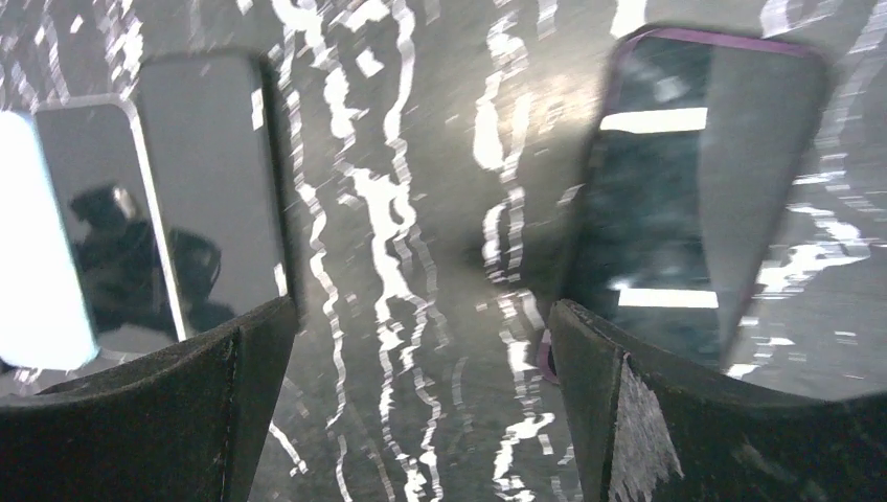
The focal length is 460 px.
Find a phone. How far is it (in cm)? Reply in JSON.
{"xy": [715, 98], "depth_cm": 16.3}
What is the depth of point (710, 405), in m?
0.06
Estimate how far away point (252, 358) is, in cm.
11.6
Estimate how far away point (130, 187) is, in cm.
24.2
